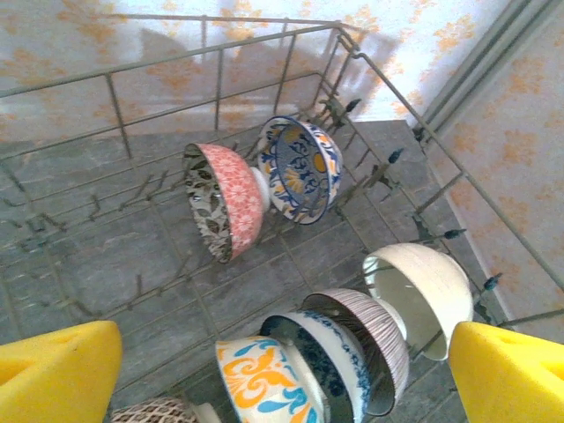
Input: How far away does the dish rack at x=220, y=53 sit from the point where this was shot?
Output: 0.387 metres.
Input: Check whether the distance from the camera to the plain cream bowl at x=423, y=286 exceeds 0.2 metres. (Y/N)
Output: Y.
Input: Is the pink patterned bowl at x=231, y=198 farther from the camera than pixel x=538, y=354, or is it the other way around?
Output: The pink patterned bowl at x=231, y=198.
